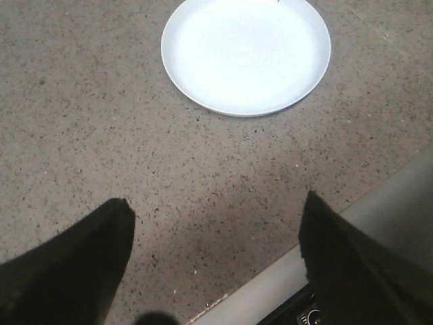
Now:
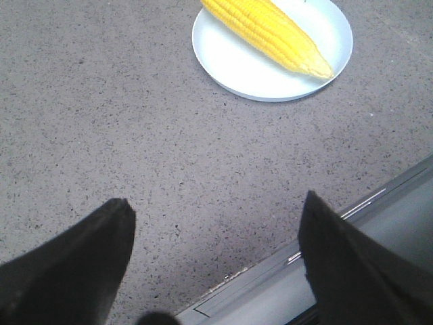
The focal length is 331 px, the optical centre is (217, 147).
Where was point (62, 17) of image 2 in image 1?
[19, 32]
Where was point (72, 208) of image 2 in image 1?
hidden
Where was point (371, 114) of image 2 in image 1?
[349, 121]
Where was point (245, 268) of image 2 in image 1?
[226, 294]
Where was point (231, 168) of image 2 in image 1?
[207, 189]
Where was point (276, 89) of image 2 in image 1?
[249, 99]
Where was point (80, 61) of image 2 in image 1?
[41, 82]
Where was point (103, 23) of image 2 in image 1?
[63, 36]
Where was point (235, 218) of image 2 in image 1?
[214, 243]
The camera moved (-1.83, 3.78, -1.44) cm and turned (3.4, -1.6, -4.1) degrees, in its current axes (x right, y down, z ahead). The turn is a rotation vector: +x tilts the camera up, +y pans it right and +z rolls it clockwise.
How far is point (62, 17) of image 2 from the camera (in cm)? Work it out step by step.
Same point in image 1: (19, 32)
Lens distortion: small
Without the rotation = (19, 32) rotated by (-3.4, 1.6, 4.1) degrees = (43, 42)
Disparity in y = 42 - 17 = 25 px
Pixels from centre = 42 - 147 = -105 px
Depth = (focal length * move down - pixels from centre * move ahead) / disparity = (331 * 3.78 - (-105) * (-1.44)) / 25 = (1251.18 - 151.2) / 25 = 1099.98 / 25 = 44.0 cm
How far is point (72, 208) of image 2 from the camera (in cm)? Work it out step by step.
Same point in image 1: hidden, so can't triangulate
Estimated depth: about 31.2 cm
